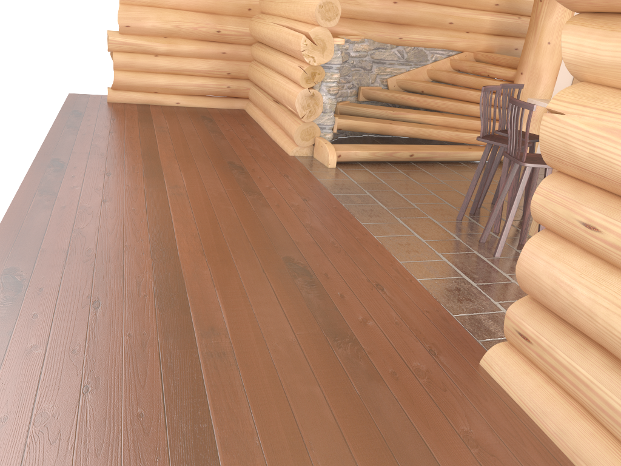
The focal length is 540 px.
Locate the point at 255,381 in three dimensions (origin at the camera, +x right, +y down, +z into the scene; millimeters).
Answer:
(-288, 780, 2818)

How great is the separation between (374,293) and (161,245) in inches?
66.7

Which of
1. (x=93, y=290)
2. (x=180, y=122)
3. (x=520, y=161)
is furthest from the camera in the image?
(x=180, y=122)

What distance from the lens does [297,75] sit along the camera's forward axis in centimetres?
680

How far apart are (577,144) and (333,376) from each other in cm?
169

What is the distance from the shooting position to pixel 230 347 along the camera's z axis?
307 cm

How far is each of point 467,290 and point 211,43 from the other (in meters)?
6.93

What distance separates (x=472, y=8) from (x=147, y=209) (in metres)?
6.27

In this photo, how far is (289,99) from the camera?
7015 mm

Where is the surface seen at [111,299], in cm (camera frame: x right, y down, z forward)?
(-126, 42, 341)

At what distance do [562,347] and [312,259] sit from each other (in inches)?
80.0

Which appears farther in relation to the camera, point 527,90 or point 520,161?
point 527,90

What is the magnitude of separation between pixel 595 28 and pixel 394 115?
531cm

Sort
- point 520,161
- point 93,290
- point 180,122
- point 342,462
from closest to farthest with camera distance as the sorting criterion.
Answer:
1. point 342,462
2. point 93,290
3. point 520,161
4. point 180,122

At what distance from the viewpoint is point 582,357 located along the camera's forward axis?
102 inches

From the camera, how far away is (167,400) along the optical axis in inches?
103

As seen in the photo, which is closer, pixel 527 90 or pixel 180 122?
pixel 527 90

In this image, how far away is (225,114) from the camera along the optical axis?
9.15 meters

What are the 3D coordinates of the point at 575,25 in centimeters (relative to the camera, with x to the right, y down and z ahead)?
(133, -104, 270)

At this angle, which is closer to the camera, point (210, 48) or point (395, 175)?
point (395, 175)

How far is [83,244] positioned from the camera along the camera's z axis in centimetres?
408

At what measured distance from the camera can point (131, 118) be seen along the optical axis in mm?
8153

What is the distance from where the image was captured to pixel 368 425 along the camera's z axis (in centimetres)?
261
